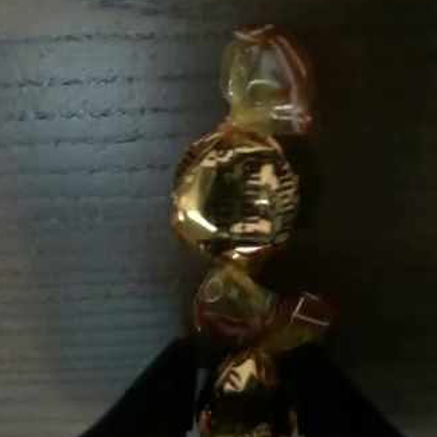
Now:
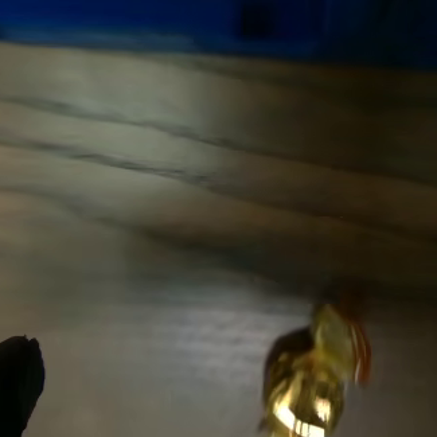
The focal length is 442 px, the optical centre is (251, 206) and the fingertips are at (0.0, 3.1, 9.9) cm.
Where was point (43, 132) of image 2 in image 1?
out of view
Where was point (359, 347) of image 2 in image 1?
[293, 70]
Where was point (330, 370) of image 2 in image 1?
[255, 134]
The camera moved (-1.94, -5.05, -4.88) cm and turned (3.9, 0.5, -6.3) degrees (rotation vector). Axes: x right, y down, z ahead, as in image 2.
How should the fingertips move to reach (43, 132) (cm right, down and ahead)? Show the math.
Match in image 1: out of view, so can't triangulate
Depth by eye: about 11.9 cm
Right of the camera = (x - centre x) * depth / focal length = (43 - 251) * 11.9 / 442 = -5.6 cm
Down from the camera = (y - centre y) * depth / focal length = (132 - 206) * 11.9 / 442 = -2.0 cm
From the fingertips = (right, down, depth) - fingertips = (-5.6, -2.0, 11.9) - (0.0, 3.1, 9.9) = (-5.6, -5.1, 2.0) cm
Between the fingers? no
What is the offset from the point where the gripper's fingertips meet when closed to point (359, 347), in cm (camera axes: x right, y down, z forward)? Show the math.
Match in image 1: (293, 70)
Lens distortion: small
With the camera's turn undone = (293, 70) rotated by (-3.9, -0.5, 6.3) degrees = (301, 107)
Disparity in y = 107 - 347 = -240 px
Pixels from centre = 107 - 206 = -99 px
Depth = (focal length * move down - pixels from centre * move ahead) / disparity = (442 * (-5.05) - (-99) * (-4.88)) / (-240) = (-2232.1 - 483.12) / (-240) = -2715.22 / (-240) = 11.3 cm
Right of the camera = (x - centre x) * depth / focal length = (359 - 251) * 11.3 / 442 = 2.8 cm
Down from the camera = (y - centre y) * depth / focal length = (347 - 206) * 11.3 / 442 = 3.6 cm
From the fingertips = (right, down, depth) - fingertips = (2.8, 3.6, 11.3) - (0.0, 3.1, 9.9) = (2.8, 0.5, 1.4) cm
Between the fingers? maybe
